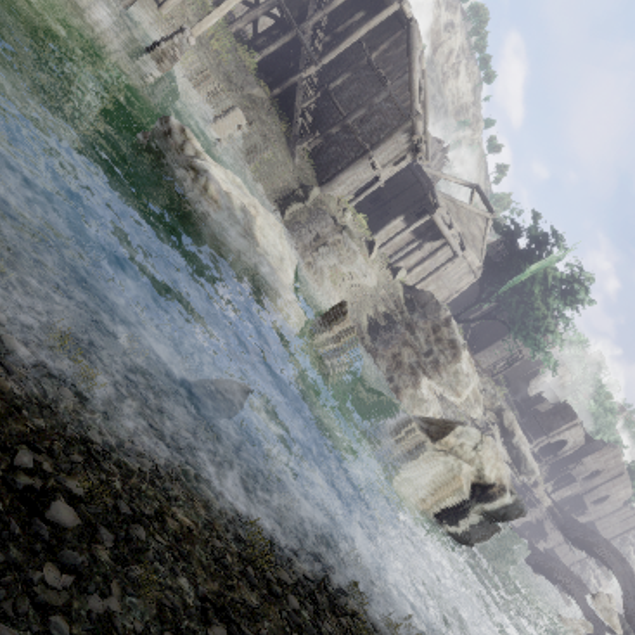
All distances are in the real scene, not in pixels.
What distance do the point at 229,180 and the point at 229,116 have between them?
39.5 ft

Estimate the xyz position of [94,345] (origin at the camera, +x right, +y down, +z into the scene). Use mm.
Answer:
(-2736, 374, 6882)

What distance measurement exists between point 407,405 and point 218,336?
1892 cm

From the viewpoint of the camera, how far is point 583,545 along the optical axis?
173 ft

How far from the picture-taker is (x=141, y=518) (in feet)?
15.5

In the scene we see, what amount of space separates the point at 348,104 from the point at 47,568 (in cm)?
3359

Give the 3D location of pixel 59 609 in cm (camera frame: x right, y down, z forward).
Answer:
(-159, 181, 328)

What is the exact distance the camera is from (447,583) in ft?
49.1

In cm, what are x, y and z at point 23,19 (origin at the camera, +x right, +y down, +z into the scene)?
(-697, -697, 1420)

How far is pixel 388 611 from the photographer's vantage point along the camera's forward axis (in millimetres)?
8762

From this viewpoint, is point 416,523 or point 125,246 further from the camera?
point 416,523

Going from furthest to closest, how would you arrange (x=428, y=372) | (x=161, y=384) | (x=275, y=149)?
(x=428, y=372) > (x=275, y=149) > (x=161, y=384)

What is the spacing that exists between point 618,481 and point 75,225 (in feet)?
267

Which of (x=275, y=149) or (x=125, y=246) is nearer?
(x=125, y=246)

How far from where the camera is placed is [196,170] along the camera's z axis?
1416cm

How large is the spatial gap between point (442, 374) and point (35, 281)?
1294 inches

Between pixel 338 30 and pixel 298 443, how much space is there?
97.9 feet

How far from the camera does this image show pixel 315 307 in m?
23.5

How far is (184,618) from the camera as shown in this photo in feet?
13.7

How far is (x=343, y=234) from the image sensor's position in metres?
32.0

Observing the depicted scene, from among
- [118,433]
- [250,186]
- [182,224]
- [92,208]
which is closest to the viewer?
[118,433]

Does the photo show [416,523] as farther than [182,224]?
Yes

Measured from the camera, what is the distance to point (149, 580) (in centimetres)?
404
